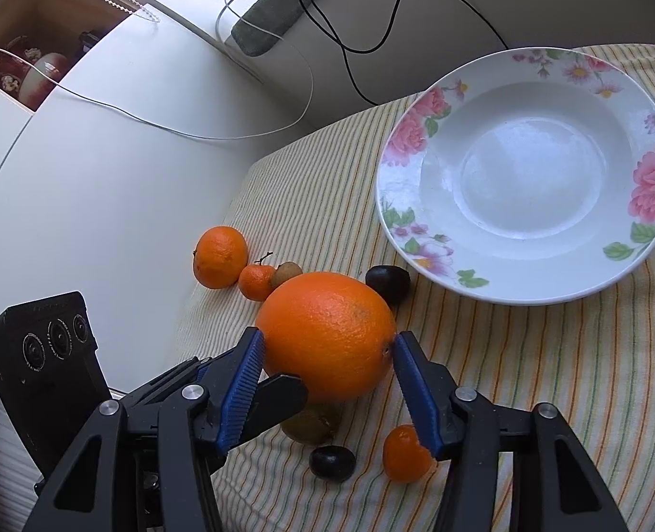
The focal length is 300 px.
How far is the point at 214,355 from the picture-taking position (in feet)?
0.959

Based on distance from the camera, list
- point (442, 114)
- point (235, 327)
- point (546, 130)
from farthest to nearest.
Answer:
point (235, 327) > point (442, 114) > point (546, 130)

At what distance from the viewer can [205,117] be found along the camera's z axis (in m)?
0.436

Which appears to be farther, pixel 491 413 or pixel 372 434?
pixel 372 434

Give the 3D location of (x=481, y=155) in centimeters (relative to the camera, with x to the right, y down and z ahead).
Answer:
(9.7, -7.0, 15.9)

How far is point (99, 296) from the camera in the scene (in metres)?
0.329

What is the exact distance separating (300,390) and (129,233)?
0.391m

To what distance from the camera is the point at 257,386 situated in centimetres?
10.4

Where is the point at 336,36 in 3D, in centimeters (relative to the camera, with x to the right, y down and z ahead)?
(1.3, -33.3, 33.3)

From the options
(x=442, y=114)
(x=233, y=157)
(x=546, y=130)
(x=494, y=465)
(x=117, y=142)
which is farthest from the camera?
(x=233, y=157)

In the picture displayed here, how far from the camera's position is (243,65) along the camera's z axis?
466 millimetres

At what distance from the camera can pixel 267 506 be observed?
15.0 centimetres

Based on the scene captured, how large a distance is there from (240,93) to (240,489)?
597 mm

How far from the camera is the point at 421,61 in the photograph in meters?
0.359

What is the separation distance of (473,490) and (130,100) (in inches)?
21.83

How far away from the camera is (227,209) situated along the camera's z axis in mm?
476

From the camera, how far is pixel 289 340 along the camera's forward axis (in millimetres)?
116

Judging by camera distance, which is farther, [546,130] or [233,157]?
[233,157]

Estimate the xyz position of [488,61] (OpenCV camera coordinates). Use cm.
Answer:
(11.4, -14.3, 14.7)

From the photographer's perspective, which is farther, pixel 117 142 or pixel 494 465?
pixel 117 142

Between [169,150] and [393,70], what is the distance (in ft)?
1.260

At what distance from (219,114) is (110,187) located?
0.233 meters

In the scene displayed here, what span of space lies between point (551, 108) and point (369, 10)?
0.329 meters
